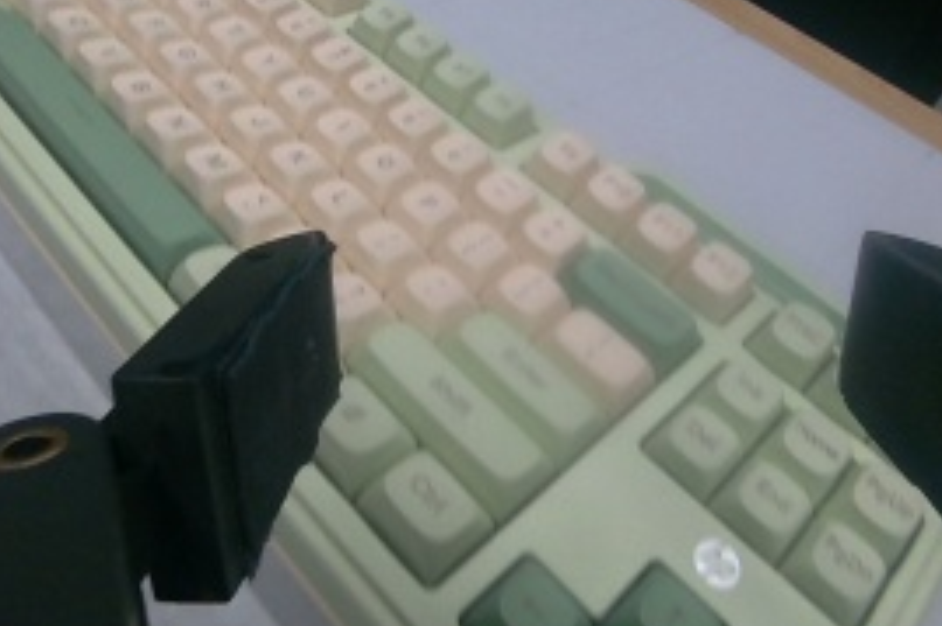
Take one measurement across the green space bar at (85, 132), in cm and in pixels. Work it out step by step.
Real size ≈ 1.8 cm
Endpoints: (57, 157), (110, 112)
Apparent size = √((110 - 57)² + (157 - 112)²) = 70 px
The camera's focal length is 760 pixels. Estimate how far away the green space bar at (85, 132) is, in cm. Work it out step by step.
Depth = focal length · real size / apparent size = 760 · 1.8 / 70 = 19.5 cm
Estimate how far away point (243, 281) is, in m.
0.084
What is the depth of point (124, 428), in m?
0.067
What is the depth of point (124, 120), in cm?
20.9
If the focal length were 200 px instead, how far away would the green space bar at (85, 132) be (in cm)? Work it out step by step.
Depth = focal length · real size / apparent size = 200 · 1.8 / 70 = 5.1 cm
